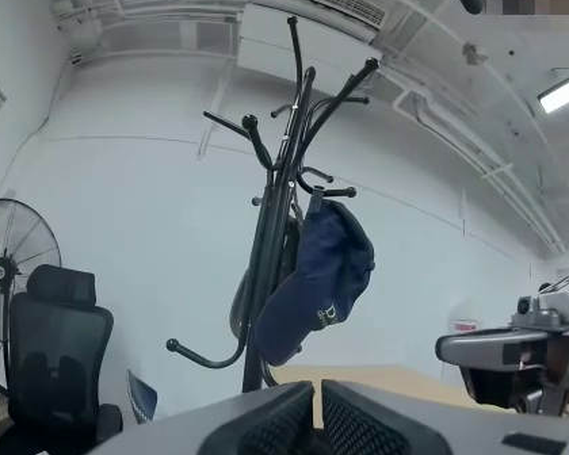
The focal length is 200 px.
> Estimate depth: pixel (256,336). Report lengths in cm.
It's roughly 25.5 cm from the lens.
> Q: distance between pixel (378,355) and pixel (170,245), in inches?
Around 63.1 in.
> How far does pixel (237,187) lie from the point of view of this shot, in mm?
Its depth is about 1391 mm.
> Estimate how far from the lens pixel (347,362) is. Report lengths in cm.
Somewhere near 114.1 cm.
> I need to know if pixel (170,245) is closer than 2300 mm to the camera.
yes
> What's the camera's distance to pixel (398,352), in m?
About 1.215 m from the camera.
